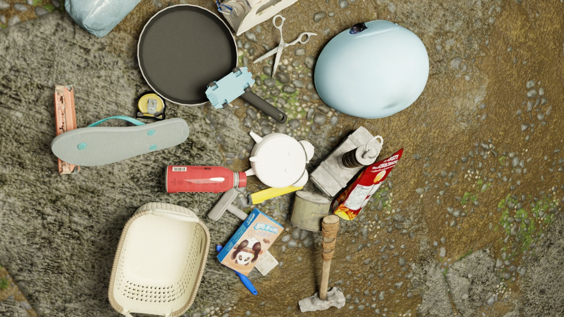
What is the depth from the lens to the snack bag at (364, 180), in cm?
98.0
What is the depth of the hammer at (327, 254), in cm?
101.5
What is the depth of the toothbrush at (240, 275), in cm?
101.6
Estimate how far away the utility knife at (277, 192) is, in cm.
99.7
